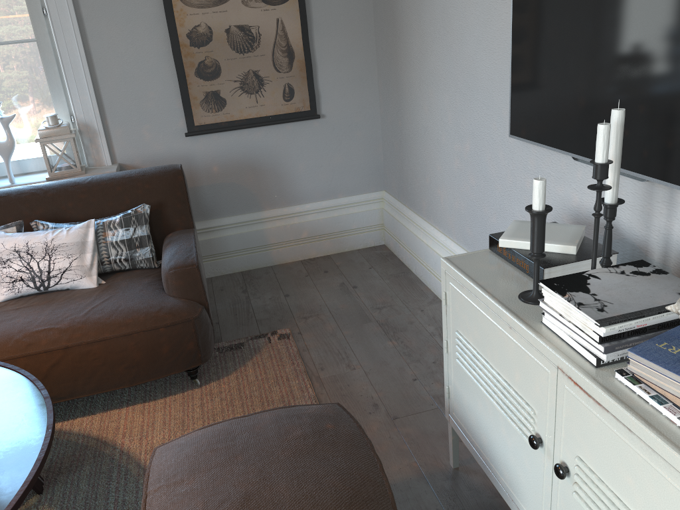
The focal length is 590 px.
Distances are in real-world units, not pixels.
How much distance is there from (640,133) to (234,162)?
243cm

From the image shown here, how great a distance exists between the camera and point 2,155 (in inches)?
118

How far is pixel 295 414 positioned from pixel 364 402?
77 cm

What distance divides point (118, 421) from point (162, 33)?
2.02 m

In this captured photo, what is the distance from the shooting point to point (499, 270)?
160 centimetres

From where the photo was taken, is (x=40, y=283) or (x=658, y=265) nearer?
(x=658, y=265)

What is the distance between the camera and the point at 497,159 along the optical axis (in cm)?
234

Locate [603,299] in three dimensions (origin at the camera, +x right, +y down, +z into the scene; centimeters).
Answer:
(53, 10, 119)

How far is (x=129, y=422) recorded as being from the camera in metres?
2.35

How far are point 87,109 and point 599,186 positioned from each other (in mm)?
2777

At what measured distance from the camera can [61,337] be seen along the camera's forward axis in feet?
7.39

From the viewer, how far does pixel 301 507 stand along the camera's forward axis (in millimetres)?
1303

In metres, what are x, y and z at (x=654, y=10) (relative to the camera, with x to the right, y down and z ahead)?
(0.75, -0.57, 1.40)

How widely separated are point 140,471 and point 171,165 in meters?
1.48

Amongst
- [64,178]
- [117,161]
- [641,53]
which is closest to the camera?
[641,53]

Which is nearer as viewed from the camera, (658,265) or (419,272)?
(658,265)

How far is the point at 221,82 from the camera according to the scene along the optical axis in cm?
329

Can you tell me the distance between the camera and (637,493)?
1029mm

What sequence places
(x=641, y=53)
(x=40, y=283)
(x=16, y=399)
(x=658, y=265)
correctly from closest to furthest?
(x=641, y=53) < (x=658, y=265) < (x=16, y=399) < (x=40, y=283)

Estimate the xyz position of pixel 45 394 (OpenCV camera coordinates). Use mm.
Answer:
(-861, 418, 1721)

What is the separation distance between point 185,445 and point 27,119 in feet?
7.87

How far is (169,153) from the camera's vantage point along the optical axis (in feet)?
11.1
